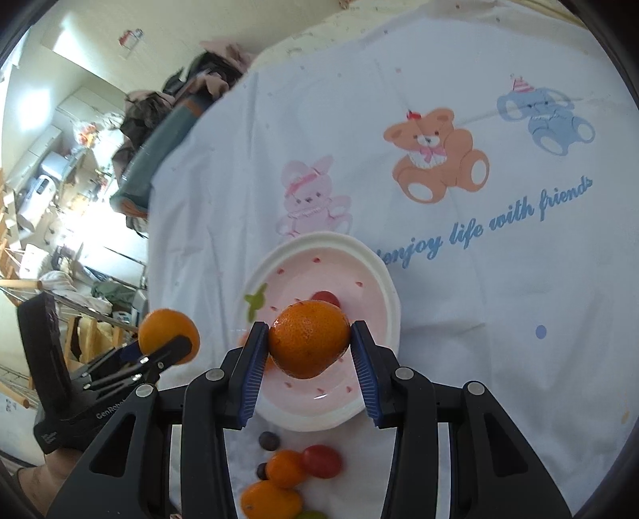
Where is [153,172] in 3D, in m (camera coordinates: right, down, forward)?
(-0.370, -0.220, 0.470)

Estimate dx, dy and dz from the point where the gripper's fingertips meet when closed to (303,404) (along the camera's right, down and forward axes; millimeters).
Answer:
(-7, 98, 81)

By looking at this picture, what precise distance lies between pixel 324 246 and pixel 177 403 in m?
0.212

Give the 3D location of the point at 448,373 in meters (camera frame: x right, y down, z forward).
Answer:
(0.103, 0.081, 0.149)

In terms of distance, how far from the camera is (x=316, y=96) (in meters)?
0.381

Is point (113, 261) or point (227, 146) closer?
point (227, 146)

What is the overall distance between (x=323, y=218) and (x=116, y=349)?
0.275 meters

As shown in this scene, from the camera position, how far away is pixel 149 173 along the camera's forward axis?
0.457 meters

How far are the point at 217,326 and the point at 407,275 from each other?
25.2 cm

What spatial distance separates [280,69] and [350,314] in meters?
0.655

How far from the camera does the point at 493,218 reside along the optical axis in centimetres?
16.3

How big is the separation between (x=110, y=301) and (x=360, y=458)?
237.7 centimetres

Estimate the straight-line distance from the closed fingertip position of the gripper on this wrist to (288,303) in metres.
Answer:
0.152

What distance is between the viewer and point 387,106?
275 millimetres

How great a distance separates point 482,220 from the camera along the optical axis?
0.170 meters

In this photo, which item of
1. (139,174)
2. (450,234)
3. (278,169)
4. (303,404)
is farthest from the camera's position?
(139,174)

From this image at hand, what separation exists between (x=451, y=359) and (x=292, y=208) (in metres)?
0.259

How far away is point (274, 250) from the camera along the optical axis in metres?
0.285

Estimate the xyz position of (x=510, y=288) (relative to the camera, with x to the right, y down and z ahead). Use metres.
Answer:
(0.152, 0.017, 0.140)

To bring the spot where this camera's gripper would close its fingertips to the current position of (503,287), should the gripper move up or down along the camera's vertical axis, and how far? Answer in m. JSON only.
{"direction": "up", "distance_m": 0.020}

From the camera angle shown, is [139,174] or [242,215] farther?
[139,174]

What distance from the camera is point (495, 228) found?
16.0cm

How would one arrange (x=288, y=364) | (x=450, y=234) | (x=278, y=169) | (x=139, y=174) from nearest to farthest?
1. (x=288, y=364)
2. (x=450, y=234)
3. (x=278, y=169)
4. (x=139, y=174)

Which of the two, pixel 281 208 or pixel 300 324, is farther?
pixel 281 208

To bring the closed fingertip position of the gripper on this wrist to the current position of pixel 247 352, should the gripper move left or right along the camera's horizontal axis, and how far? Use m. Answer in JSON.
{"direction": "left", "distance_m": 0.025}

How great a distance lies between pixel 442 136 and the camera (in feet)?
0.700

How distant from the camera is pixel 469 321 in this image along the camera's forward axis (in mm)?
153
